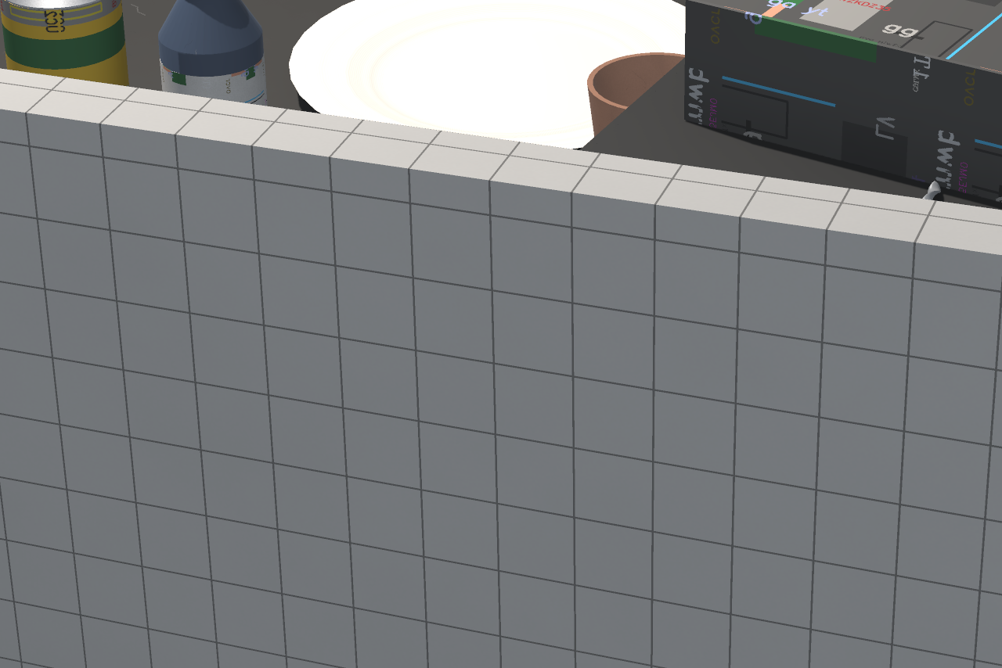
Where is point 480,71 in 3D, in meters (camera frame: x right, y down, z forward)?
(-0.012, -0.158, 1.796)

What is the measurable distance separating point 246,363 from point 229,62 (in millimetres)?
936

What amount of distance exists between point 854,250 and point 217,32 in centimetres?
102.1

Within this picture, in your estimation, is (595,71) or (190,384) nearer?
(190,384)

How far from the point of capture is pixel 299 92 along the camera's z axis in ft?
5.726

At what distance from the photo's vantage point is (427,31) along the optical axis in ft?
6.051

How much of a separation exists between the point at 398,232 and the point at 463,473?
0.206ft

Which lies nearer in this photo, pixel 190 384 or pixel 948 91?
pixel 190 384

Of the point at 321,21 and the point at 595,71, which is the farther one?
the point at 321,21

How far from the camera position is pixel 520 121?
1736mm

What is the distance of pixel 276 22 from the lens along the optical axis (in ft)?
6.153

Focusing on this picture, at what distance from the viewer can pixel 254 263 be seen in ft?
2.249

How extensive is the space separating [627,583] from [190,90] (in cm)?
97.3

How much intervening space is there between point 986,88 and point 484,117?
525 millimetres

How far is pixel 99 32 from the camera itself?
1624 mm

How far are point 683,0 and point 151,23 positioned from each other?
33.6 centimetres

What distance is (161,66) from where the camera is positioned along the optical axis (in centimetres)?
163.8

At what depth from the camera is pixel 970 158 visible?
1.282 metres

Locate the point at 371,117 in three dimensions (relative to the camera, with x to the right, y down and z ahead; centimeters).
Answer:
(-7.5, -12.5, 172.5)

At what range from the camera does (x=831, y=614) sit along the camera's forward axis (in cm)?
67.7

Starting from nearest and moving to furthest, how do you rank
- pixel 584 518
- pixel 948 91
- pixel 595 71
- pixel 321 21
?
pixel 584 518 → pixel 948 91 → pixel 595 71 → pixel 321 21

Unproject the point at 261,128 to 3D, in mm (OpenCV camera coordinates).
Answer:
(-54, -47, 678)

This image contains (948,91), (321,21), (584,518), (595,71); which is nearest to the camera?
(584,518)
